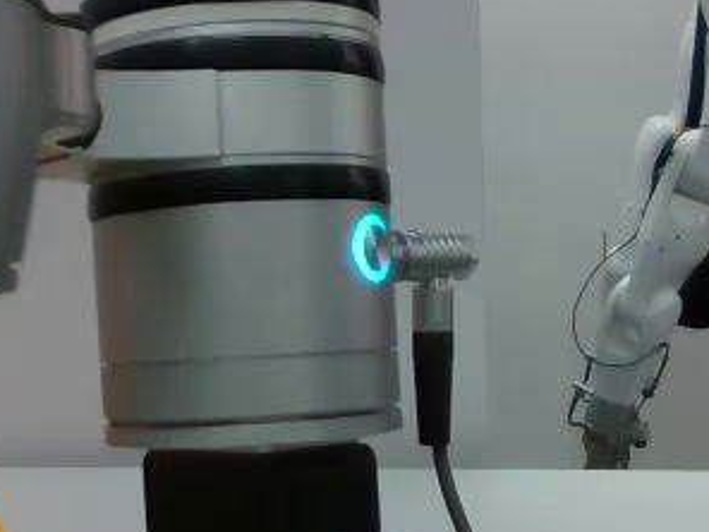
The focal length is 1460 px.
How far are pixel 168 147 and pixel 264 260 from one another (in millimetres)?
26

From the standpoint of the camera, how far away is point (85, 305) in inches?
33.19

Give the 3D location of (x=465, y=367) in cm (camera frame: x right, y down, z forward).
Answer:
(6.3, 5.8, 83.8)

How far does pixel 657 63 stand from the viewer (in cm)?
244.7

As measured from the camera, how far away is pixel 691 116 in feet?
6.881

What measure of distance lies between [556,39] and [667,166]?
1.704ft

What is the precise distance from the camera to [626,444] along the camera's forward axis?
83.51 inches

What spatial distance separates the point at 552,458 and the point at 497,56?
701 millimetres

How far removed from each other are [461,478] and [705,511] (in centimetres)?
13.0

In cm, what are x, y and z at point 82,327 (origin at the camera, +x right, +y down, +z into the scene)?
(-15.9, 3.6, 84.5)

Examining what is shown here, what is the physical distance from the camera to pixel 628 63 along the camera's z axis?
96.50 inches

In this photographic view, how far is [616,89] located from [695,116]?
39.1 centimetres

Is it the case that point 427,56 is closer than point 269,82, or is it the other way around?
point 269,82

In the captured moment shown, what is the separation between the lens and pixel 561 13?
245.1 centimetres

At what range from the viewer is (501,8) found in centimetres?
246.5

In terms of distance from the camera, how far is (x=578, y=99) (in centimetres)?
247.1

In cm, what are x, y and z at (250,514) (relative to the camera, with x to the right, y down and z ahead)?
(-1.9, 4.4, 25.9)

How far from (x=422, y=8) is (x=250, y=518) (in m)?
0.581

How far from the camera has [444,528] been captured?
70.8cm
